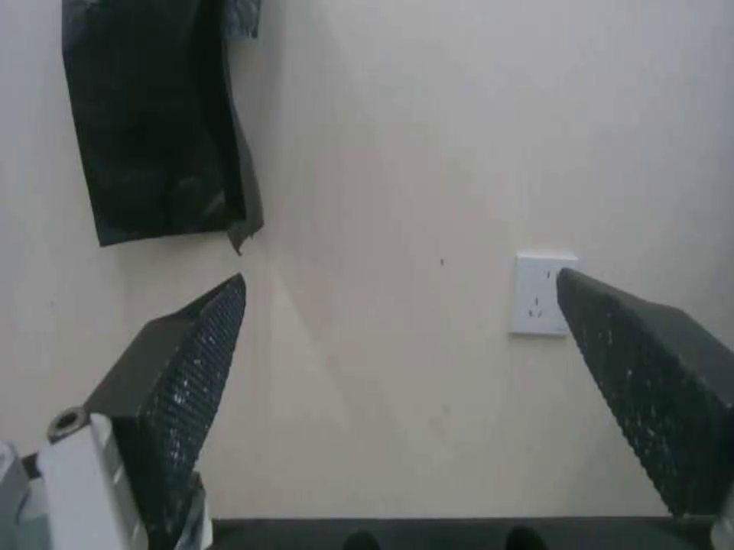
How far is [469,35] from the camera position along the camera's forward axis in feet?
1.57

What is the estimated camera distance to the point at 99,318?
1.764 ft

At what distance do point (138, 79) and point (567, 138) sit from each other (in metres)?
0.55

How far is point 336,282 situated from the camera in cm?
54.0

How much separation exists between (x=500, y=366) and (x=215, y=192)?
452mm

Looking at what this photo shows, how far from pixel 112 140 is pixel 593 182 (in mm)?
632

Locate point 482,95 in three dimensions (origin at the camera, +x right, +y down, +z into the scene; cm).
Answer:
(15.2, -18.0, 49.6)

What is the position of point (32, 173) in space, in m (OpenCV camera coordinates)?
(-0.452, -0.103, 0.494)

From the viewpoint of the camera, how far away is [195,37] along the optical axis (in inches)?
16.40

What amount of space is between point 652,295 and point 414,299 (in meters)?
0.37

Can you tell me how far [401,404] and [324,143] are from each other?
317 mm

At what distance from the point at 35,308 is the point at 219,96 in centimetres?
37.4

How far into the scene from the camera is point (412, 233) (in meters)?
0.53

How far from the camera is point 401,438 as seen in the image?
59.6 cm

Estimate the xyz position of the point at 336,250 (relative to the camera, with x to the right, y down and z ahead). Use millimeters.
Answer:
(-46, -27, 530)

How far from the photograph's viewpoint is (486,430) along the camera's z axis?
59.9 cm

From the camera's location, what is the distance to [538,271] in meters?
0.55

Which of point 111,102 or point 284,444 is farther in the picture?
point 284,444

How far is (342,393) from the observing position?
0.57 meters
